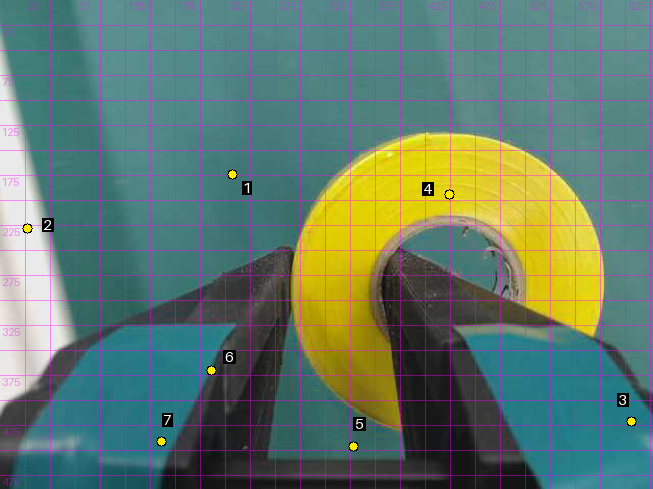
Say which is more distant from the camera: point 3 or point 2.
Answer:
Point 2
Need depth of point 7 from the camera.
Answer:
77 mm
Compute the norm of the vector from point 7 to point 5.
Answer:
156 mm
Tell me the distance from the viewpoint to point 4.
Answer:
139 mm
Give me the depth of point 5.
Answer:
222 mm
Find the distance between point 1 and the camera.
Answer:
233 mm
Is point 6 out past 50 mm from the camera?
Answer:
Yes
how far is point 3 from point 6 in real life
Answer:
56 mm
